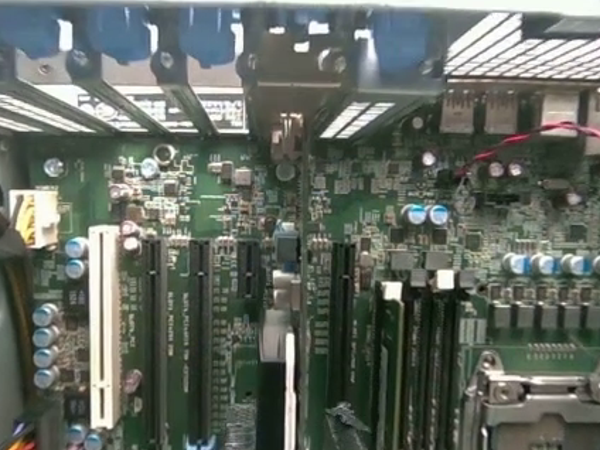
Input: When you look at this photo, can you tell me which of the two, the spot at x=408, y=2 or the spot at x=109, y=299, is positioned farther away from the camera that took it?
Output: The spot at x=109, y=299.
Input: Give the 3D distance separating the spot at x=254, y=348 and the spot at x=115, y=334.
Output: 60 millimetres.
Input: The spot at x=254, y=348 closer than 100 millimetres to the lens? (yes/no)
Output: No.
Input: the depth at the spot at x=132, y=77?
Output: 133 millimetres.
Input: Which has the larger distance to the camera, the spot at x=307, y=91 or the spot at x=115, y=334?
Output: The spot at x=115, y=334.
Input: Give the depth of the spot at x=435, y=394 relative to the camera.
Output: 249 millimetres.
Input: Can you estimate how far the spot at x=307, y=91 is from the spot at x=109, y=299?
Output: 135 millimetres.
